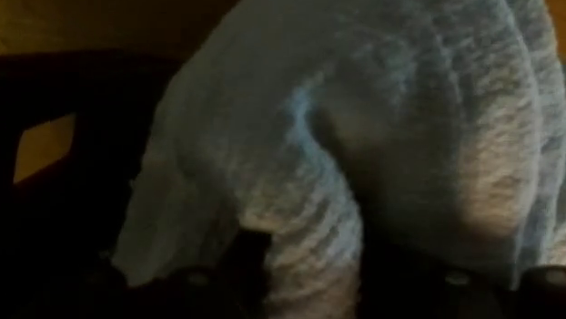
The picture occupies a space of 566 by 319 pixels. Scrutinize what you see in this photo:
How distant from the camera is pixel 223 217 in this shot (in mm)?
136

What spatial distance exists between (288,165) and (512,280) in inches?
1.95

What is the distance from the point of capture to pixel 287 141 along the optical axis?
132 millimetres

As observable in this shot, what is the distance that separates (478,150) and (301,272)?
0.135ft

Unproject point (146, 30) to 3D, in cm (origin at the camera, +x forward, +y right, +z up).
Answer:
(28.1, -5.9, 5.5)

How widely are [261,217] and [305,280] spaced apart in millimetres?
15

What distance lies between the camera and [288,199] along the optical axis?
0.429 ft

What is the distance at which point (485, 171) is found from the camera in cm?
13.7

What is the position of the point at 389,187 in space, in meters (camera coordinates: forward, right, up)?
(0.145, 0.022, -0.006)

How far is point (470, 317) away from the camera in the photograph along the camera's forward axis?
0.115 metres

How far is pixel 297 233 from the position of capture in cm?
13.2

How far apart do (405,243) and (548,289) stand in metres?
0.028

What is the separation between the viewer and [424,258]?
14.5 cm

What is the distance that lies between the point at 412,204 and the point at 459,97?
2.4cm

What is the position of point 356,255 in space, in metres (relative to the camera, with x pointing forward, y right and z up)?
(0.138, 0.014, -0.019)

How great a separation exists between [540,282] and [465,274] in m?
0.013

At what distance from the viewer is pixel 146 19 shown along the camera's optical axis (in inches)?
11.01

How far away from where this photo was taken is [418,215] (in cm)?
14.4
